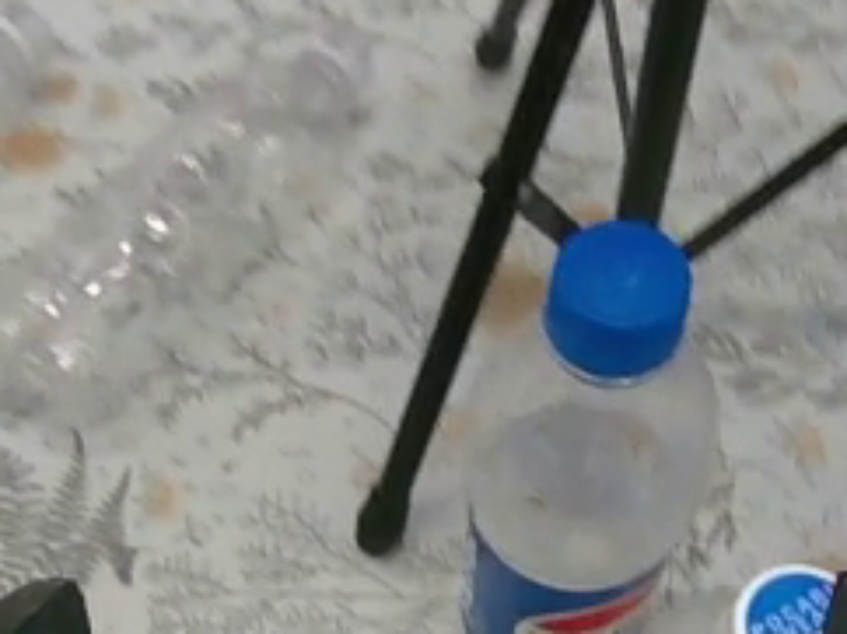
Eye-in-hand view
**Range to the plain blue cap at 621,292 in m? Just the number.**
0.282

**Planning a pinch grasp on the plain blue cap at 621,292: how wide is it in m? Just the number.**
0.028

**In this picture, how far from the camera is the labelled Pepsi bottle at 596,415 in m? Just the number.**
0.302

